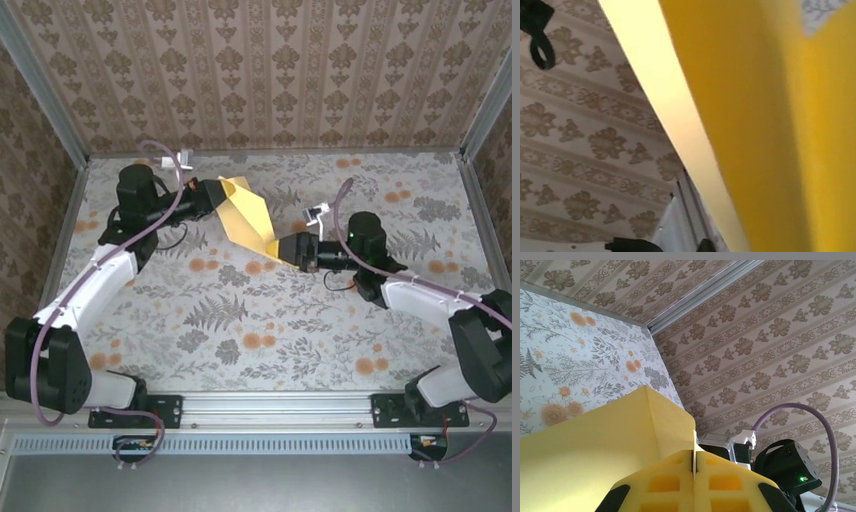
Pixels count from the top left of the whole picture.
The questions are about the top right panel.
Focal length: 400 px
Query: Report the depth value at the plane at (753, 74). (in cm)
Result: About 7.3 cm from the camera.
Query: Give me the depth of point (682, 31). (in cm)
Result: About 6.9 cm.
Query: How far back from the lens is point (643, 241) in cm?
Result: Estimated at 47.1 cm.
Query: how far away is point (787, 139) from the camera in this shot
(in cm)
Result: Point (787, 139) sits about 7.6 cm away.
